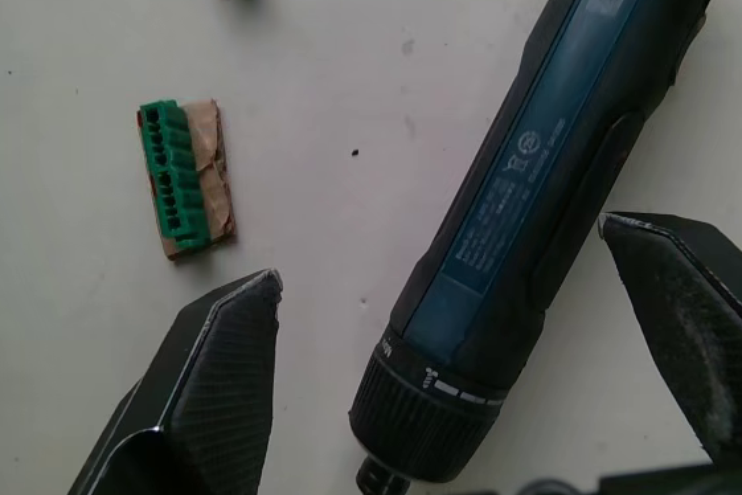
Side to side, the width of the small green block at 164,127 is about 0.5 inches.
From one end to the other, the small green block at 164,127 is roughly 1.8 inches.
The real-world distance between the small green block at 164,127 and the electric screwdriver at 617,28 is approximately 4.9 inches.
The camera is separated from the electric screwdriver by 4.6 inches.
